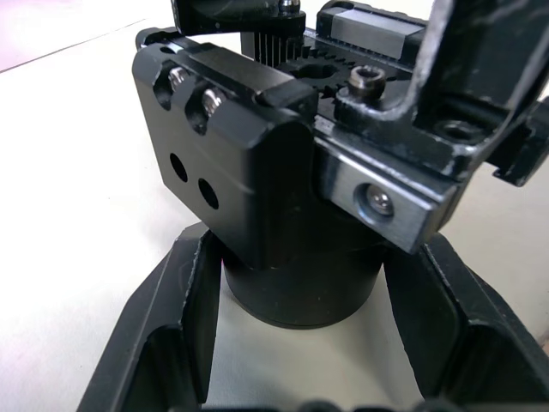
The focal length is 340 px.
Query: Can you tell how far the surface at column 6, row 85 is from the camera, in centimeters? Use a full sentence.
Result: Looking through the camera, the surface at column 6, row 85 is about 18.5 cm away.
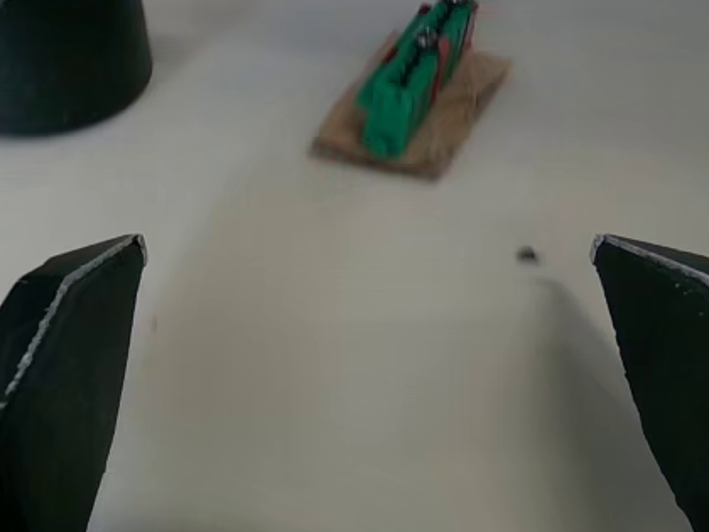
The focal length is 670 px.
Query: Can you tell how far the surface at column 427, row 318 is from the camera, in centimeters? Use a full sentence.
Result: Looking through the camera, the surface at column 427, row 318 is about 10.8 cm away.
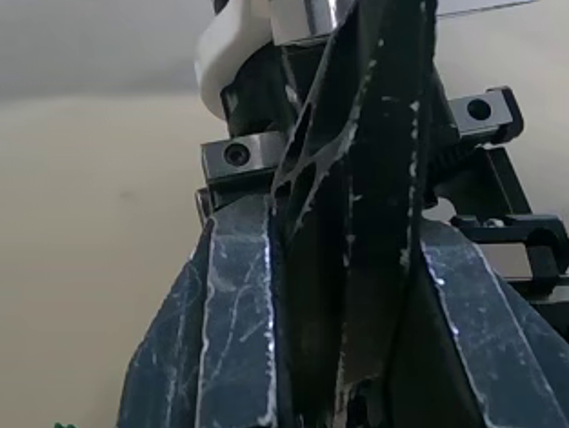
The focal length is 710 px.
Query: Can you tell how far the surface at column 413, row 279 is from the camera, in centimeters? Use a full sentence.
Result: Looking through the camera, the surface at column 413, row 279 is about 7.6 cm away.
